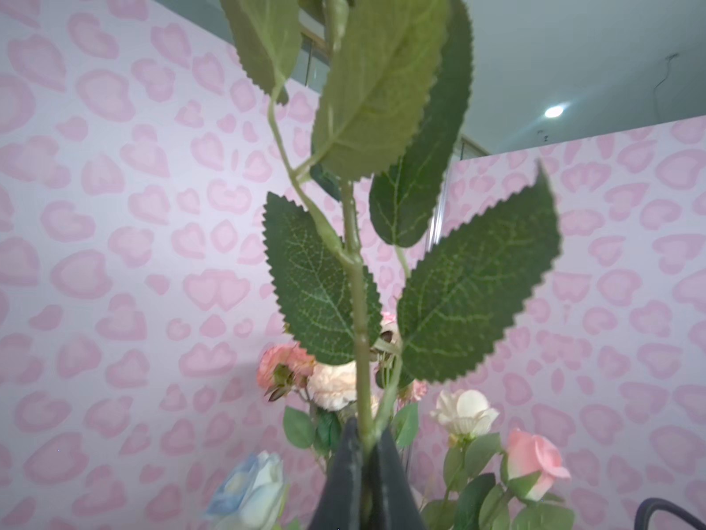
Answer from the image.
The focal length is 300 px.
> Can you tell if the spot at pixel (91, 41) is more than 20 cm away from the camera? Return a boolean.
True
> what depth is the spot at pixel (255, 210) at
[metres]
0.628 m.
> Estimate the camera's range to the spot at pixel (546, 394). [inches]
26.4 in.
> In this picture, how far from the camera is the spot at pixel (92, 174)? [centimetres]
47.4 cm.
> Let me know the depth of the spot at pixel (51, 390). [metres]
0.460 m.
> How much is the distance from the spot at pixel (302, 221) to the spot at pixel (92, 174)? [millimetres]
556 mm.
